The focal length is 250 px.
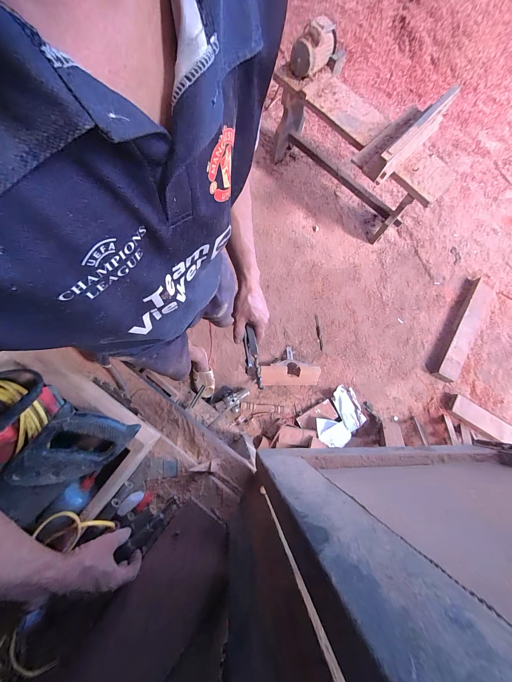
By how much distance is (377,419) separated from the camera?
1.267 m

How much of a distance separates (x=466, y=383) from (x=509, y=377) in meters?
0.225

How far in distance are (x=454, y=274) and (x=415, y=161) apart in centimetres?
70.8

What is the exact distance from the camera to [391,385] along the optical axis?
1.341m

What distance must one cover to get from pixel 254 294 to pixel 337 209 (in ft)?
4.600

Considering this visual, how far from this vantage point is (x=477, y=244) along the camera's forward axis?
156.4cm

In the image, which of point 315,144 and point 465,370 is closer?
point 465,370

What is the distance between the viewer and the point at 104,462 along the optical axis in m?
0.393

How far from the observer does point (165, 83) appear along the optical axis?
161 mm

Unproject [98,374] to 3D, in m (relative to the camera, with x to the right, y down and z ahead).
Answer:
(-0.350, 0.075, 0.550)

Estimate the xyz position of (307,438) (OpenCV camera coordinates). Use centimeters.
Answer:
(24.0, 45.4, 115.3)

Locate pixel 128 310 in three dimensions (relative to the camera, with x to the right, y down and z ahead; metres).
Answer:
(-0.135, -0.033, 0.263)

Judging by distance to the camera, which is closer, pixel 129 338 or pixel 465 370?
pixel 129 338

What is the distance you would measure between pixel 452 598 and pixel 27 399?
0.476 m

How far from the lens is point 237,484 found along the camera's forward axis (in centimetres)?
52.5

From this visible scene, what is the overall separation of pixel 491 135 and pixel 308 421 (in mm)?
2471

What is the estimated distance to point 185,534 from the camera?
475mm

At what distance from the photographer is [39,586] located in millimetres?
308

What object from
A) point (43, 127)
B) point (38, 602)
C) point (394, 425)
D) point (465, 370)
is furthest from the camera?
point (465, 370)

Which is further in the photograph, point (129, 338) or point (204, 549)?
point (204, 549)

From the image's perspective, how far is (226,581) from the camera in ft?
1.429

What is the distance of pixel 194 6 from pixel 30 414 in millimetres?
491

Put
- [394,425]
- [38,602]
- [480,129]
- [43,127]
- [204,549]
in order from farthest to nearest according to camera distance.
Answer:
[480,129], [394,425], [204,549], [38,602], [43,127]
